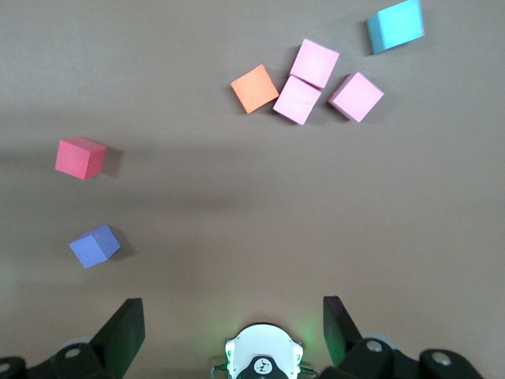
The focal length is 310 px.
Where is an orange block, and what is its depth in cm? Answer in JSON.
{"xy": [255, 88], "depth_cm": 51.9}
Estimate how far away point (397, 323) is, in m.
0.70
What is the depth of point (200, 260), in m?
0.69
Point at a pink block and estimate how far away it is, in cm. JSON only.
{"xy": [355, 98], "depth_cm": 51.6}
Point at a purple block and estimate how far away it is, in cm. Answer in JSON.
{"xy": [298, 96], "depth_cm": 52.0}
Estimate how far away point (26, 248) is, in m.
0.70
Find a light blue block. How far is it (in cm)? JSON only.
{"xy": [395, 25], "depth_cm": 47.5}
